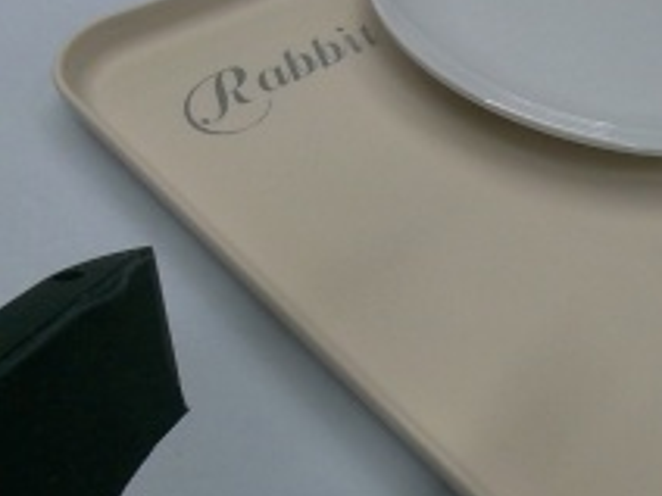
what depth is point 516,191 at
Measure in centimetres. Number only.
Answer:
22.4
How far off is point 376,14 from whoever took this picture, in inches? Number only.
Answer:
11.4
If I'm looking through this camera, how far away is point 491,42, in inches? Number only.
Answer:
10.8
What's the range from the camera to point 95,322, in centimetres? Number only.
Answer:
7.9
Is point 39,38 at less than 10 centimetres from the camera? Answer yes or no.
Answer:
No
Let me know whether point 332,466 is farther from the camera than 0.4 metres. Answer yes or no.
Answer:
No
